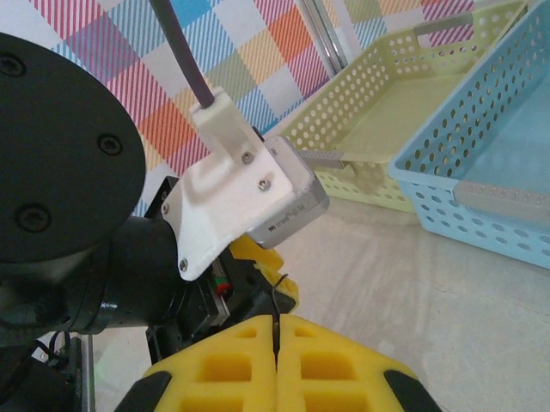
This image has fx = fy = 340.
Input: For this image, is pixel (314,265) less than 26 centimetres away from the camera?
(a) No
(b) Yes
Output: (a)
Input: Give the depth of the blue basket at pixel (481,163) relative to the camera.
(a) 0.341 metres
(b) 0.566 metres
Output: (a)
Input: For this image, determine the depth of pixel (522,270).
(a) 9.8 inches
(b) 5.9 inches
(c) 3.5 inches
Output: (a)
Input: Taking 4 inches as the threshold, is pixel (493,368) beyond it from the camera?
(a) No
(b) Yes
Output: (b)
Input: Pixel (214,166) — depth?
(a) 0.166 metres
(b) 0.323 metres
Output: (a)
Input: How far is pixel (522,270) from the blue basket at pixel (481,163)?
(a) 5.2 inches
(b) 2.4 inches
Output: (a)
